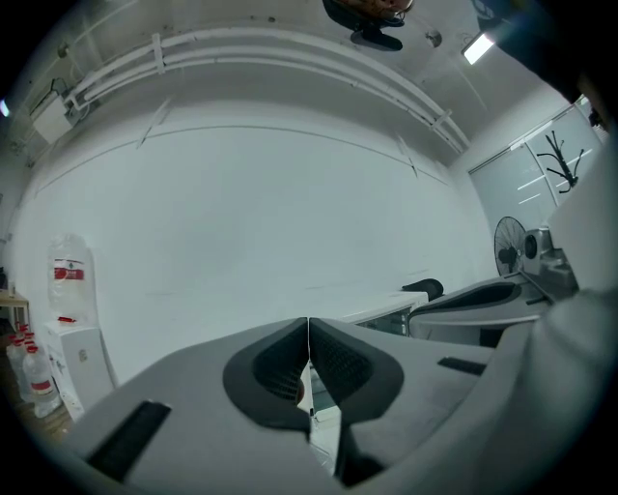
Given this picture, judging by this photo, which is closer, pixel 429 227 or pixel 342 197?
pixel 342 197

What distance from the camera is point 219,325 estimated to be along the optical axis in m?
0.536

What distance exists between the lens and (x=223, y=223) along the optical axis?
639 mm

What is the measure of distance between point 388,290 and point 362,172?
2.781 feet

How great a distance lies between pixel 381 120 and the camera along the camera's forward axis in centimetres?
138.7

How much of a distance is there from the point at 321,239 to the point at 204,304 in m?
0.638

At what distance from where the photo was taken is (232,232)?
2.109 ft

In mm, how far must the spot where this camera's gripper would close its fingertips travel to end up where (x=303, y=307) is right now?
589

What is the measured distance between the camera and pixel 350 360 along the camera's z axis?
2.41 inches

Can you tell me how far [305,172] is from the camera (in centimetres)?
83.7

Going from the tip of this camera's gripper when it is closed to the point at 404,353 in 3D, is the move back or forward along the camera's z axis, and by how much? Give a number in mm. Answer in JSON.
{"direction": "back", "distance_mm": 62}

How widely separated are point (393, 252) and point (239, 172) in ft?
3.475

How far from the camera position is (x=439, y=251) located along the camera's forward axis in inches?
41.87

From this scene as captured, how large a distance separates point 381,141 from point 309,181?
109.6 cm

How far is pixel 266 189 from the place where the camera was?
0.739 metres

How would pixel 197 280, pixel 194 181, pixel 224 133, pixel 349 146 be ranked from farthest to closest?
pixel 349 146 → pixel 224 133 → pixel 194 181 → pixel 197 280

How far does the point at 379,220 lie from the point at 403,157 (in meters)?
1.027

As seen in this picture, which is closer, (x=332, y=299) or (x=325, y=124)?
(x=332, y=299)

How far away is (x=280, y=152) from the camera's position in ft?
2.715

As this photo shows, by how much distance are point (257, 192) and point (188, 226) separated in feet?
1.266

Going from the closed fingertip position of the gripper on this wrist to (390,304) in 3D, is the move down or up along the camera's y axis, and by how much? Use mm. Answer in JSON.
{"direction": "down", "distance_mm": 89}

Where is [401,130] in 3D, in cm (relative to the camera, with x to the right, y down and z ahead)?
(129.2, -162.8, 148.4)

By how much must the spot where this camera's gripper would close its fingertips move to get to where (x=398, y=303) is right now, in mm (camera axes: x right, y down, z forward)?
(224, 89, 216)

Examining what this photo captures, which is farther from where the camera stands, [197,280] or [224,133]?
[224,133]

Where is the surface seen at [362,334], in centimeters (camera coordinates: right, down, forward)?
(3.1, 4.9, 7.2)

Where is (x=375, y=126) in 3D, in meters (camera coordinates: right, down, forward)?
(0.761, -1.374, 1.279)

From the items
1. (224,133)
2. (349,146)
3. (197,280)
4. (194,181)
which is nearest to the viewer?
(197,280)
